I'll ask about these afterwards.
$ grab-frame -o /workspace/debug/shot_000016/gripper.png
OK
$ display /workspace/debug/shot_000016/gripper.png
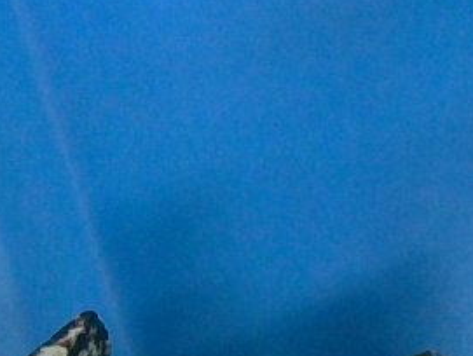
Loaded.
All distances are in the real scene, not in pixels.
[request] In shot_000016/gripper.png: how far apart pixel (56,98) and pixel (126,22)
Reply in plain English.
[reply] They're about 2.3 cm apart.
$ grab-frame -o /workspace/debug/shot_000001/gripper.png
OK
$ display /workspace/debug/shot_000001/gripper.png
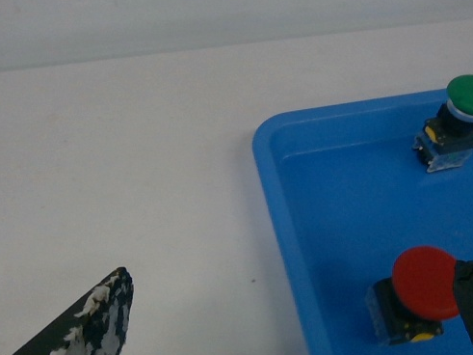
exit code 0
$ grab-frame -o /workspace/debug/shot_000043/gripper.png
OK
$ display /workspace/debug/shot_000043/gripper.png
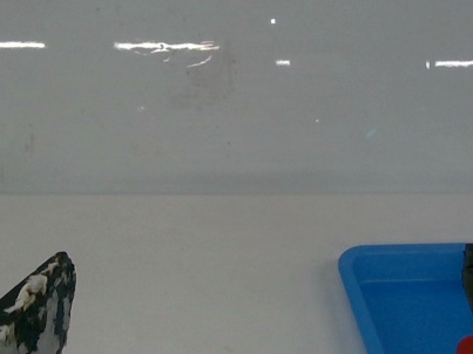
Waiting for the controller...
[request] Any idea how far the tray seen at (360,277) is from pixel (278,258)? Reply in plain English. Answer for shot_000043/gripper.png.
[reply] approx 8.6 cm
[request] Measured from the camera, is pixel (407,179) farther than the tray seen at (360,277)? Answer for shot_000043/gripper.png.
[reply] Yes.
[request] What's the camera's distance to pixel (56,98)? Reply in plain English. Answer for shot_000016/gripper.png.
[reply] I'd say 15.7 cm.
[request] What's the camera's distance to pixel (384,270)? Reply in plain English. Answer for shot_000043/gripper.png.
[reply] Its depth is about 47.1 cm.
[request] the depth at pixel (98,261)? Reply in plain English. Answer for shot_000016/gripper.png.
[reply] The depth is 14.8 cm.
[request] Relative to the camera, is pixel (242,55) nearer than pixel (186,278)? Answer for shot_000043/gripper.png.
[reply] No.
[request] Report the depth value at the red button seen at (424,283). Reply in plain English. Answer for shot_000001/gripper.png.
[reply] Estimated at 18.2 cm.
